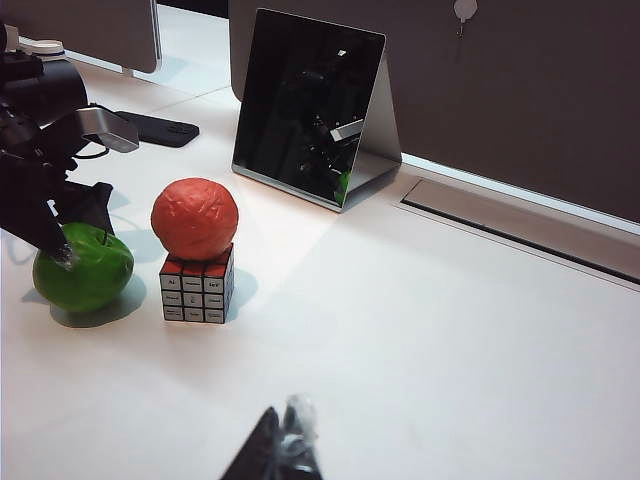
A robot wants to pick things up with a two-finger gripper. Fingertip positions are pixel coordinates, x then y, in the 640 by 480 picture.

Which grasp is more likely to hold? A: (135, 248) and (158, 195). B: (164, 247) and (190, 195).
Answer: B

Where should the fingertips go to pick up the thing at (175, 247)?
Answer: [[146, 211], [240, 230]]

